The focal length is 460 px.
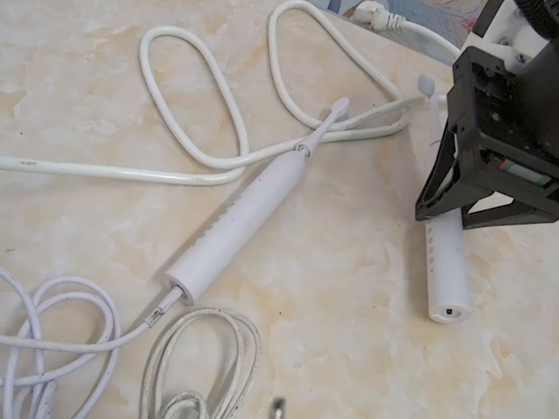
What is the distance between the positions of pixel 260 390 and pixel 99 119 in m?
0.231

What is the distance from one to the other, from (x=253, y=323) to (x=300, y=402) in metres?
0.051

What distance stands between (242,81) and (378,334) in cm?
24.2

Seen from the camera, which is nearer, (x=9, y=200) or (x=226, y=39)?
(x=9, y=200)

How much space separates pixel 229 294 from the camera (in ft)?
0.937

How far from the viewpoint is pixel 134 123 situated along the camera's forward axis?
0.362 metres

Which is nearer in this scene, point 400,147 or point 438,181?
point 438,181

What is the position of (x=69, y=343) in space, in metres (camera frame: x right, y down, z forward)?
(-0.108, 0.065, 0.229)

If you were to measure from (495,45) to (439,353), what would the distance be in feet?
0.608

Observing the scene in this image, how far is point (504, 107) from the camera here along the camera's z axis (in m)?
0.251

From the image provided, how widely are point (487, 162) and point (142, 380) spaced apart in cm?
21.4

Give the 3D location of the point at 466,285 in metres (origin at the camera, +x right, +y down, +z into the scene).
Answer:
(0.118, 0.046, 0.287)

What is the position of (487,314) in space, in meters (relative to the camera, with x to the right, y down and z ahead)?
(0.142, 0.068, 0.307)

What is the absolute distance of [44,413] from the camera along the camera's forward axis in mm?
211

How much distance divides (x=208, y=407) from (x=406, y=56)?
378mm

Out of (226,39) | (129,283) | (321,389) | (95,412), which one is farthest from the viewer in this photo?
(226,39)

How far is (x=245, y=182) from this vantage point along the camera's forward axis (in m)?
0.345

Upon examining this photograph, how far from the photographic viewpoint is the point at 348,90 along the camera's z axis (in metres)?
0.432

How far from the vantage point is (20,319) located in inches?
10.00

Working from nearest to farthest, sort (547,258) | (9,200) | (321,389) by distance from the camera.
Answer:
(321,389) < (9,200) < (547,258)

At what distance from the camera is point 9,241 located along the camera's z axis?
283 millimetres

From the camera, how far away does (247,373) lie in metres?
0.256
